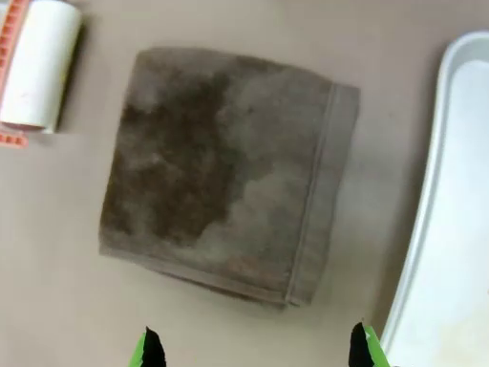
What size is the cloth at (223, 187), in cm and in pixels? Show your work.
Real size: about 16.4 cm
Opposite edges: (203, 284), (251, 58)
Size in pixels = sqrt((251 - 203)^2 + (284 - 58)^2) = 231 px
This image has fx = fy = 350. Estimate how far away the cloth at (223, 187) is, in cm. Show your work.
Distance from the camera = focal length * real size / size in pixels = 350 * 16.4 / 231 = 24.8 cm
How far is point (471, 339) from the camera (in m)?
0.224
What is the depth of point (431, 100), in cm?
20.9
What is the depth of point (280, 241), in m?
0.233
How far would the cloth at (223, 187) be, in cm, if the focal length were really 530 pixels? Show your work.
Distance from the camera = focal length * real size / size in pixels = 530 * 16.4 / 231 = 37.6 cm
